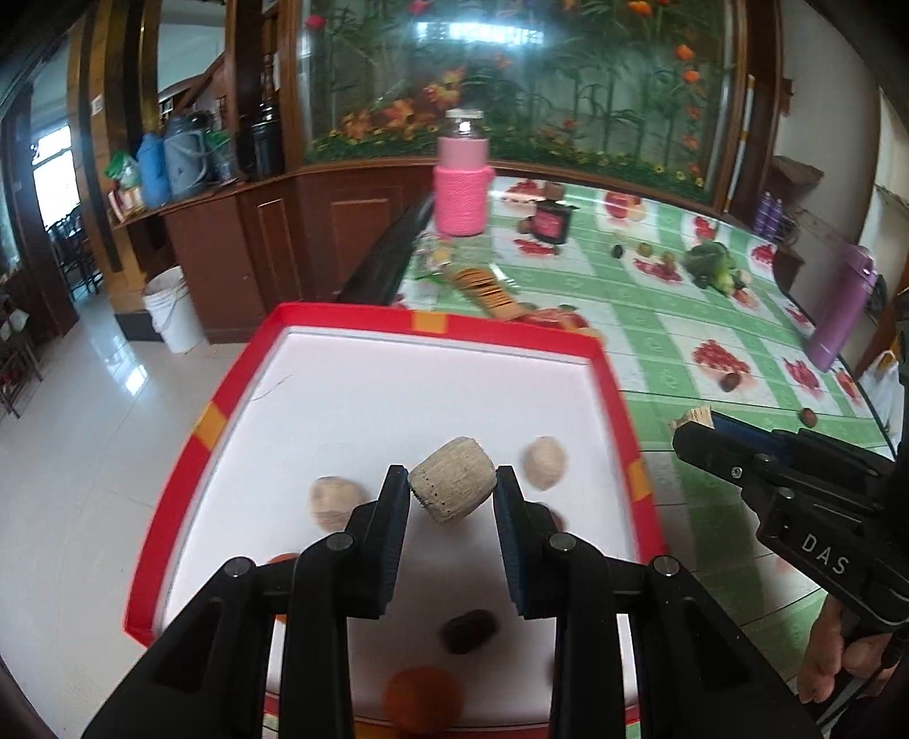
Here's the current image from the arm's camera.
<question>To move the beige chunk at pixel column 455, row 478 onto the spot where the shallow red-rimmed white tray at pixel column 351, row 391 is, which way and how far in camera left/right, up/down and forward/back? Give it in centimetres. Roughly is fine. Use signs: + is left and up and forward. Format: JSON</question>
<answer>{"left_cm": 7, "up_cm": 2, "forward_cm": 13}</answer>
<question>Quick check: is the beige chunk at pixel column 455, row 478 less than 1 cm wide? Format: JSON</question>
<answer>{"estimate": false}</answer>
